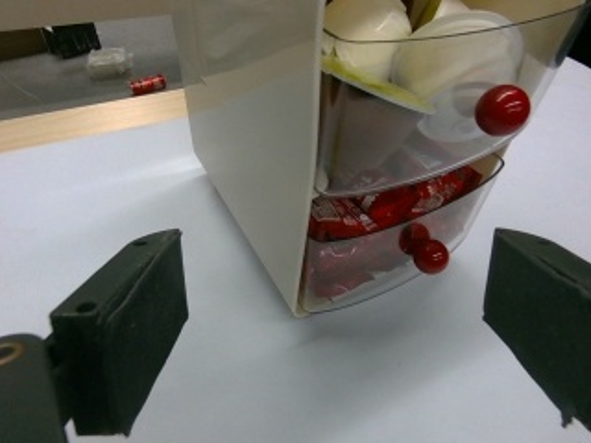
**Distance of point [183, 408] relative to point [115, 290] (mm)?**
Around 149mm, point to point.

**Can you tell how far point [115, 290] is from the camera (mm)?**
Approximately 71mm.

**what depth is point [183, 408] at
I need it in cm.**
Close to 19.5cm.

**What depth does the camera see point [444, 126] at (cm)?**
Depth: 14.0cm.

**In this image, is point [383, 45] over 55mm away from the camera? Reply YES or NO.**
YES

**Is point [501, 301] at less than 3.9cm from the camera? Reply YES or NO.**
NO

